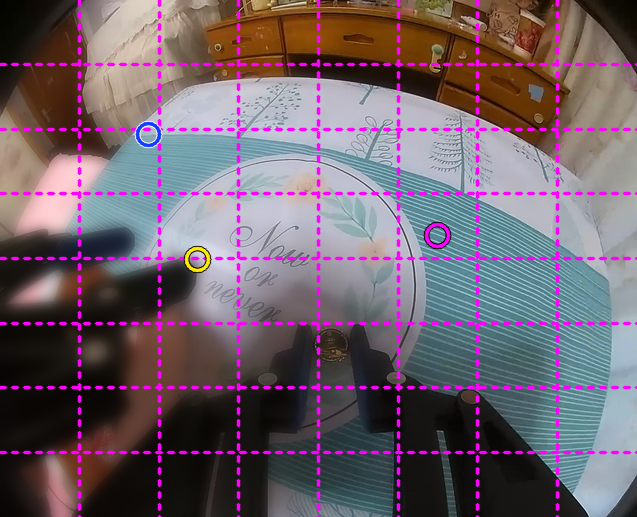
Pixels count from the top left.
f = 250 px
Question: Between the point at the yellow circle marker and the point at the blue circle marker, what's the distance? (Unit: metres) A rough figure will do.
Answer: About 0.26 m

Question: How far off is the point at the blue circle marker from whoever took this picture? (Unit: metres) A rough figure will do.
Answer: About 0.23 m

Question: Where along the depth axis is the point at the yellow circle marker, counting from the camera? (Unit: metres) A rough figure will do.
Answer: About 0.15 m

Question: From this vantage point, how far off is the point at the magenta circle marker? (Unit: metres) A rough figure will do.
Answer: About 0.15 m

